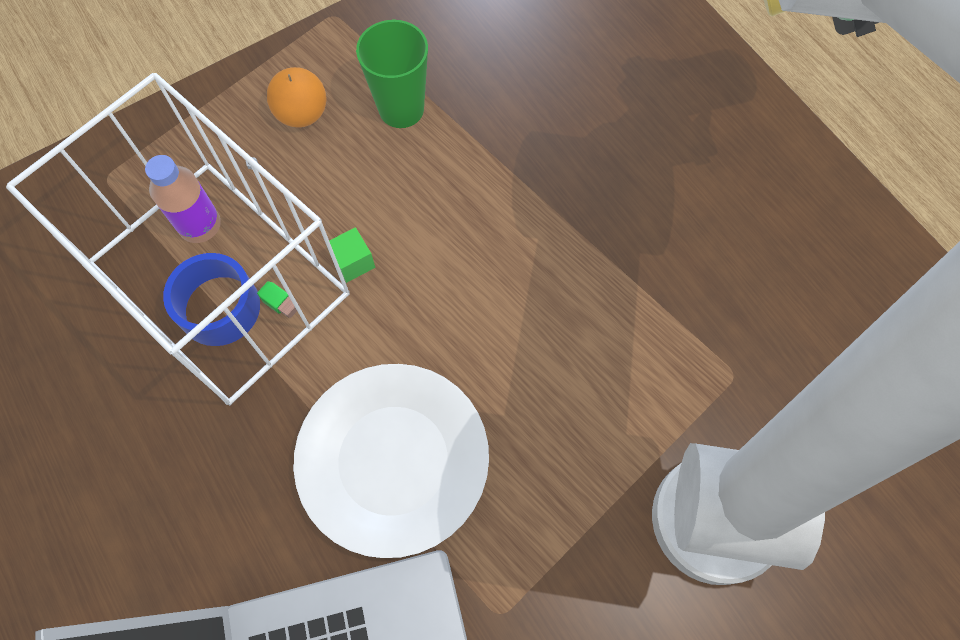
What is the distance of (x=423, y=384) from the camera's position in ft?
2.821

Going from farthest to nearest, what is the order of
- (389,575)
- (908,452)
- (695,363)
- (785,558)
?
(695,363) > (389,575) > (785,558) > (908,452)

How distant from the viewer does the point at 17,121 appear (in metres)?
1.982

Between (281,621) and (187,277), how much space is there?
0.380m

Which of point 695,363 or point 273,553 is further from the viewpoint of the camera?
point 695,363

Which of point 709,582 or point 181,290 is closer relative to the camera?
point 709,582

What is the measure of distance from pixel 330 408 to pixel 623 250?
14.88 inches

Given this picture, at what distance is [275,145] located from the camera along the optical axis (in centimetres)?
98.6

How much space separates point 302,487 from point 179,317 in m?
0.224

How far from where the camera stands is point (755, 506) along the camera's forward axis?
0.621 metres

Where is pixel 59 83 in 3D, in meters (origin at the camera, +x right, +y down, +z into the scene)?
(-1.058, -0.595, 2.022)

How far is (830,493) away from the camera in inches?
20.98

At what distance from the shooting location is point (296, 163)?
977 mm

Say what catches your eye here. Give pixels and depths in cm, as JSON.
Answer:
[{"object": "cube", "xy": [352, 254], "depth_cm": 89.0}, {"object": "plug", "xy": [277, 299], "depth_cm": 89.3}]

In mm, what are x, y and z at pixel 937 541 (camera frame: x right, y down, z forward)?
(464, 225, 815)

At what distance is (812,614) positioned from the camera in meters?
0.790

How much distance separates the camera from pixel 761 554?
0.689 m

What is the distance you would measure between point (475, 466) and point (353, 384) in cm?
15.7
